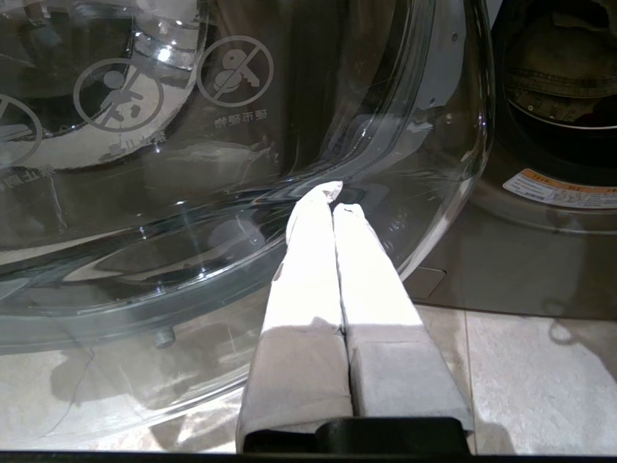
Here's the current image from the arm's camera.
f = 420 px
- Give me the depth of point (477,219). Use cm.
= 56.9
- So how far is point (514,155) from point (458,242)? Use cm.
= 15.1
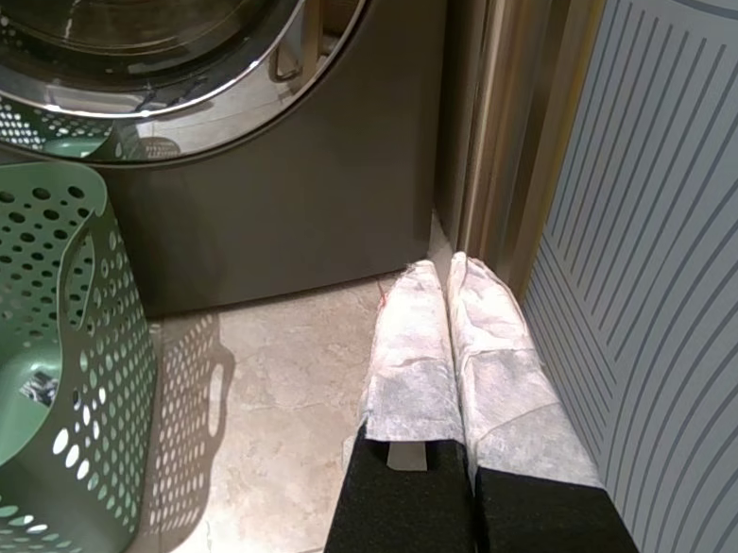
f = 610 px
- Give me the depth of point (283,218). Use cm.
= 79.7
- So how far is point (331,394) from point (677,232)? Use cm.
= 61.2
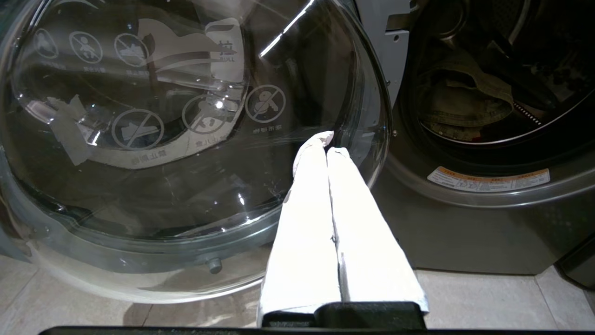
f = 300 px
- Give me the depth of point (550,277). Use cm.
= 81.9
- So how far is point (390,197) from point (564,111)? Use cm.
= 40.6
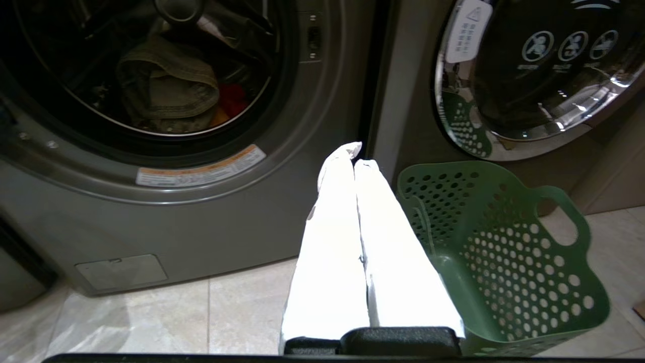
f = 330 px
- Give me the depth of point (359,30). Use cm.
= 51.9
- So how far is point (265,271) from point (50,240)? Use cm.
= 45.6
